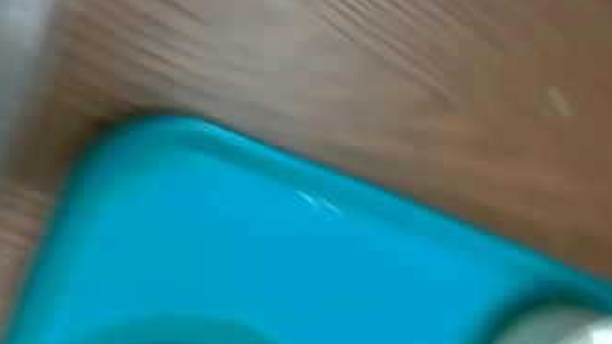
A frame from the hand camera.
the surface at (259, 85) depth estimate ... 0.28 metres.
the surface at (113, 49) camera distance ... 0.25 metres.
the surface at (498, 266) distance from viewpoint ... 0.34 metres.
